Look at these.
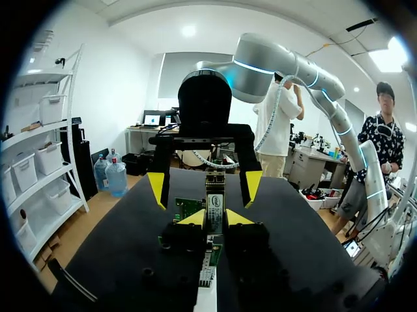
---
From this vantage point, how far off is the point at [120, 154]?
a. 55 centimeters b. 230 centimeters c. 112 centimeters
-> b
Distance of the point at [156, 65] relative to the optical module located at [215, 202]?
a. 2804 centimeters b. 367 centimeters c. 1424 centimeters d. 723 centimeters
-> b
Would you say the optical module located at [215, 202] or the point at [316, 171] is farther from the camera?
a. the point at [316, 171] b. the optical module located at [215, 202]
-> a
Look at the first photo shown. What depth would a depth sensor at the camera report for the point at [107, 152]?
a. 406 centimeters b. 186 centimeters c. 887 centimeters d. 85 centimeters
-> b
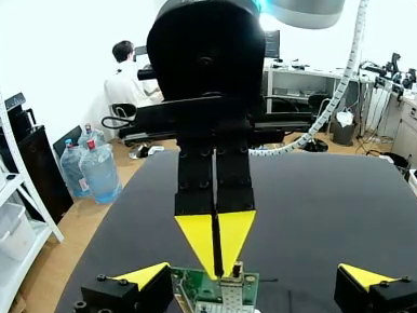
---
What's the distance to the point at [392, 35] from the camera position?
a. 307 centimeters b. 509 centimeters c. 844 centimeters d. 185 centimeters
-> d
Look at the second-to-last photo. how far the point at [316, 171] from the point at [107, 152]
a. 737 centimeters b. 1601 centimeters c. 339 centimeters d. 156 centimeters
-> c
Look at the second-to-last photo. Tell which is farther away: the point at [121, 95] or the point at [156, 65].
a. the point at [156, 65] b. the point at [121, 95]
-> a
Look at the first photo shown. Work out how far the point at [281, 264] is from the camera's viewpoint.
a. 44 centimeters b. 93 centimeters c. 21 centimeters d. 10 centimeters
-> c
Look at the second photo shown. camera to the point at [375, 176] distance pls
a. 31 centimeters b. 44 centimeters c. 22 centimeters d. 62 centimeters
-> b
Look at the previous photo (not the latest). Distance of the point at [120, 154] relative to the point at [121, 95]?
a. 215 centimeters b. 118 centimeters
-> b
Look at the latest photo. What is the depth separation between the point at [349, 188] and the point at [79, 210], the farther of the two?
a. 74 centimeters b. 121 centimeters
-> b
